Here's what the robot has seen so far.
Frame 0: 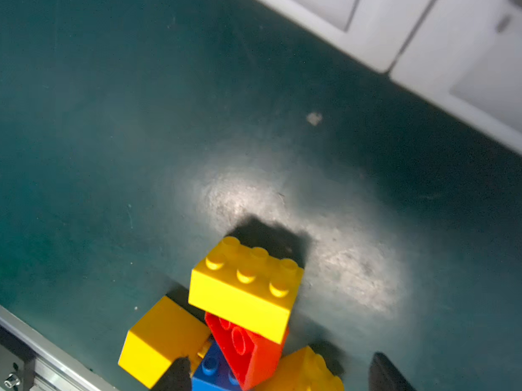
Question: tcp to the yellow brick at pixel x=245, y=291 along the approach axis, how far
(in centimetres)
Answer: 3.5

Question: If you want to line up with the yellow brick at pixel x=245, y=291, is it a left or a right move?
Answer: left

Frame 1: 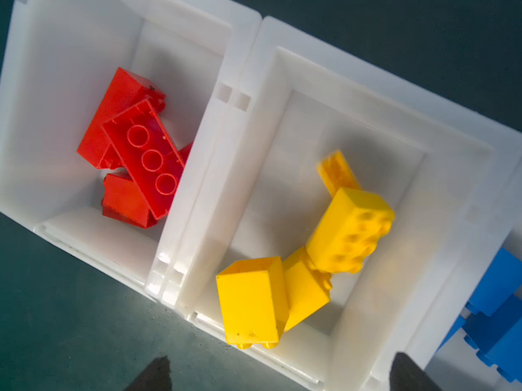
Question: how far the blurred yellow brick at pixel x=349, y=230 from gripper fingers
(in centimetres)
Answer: 8.6

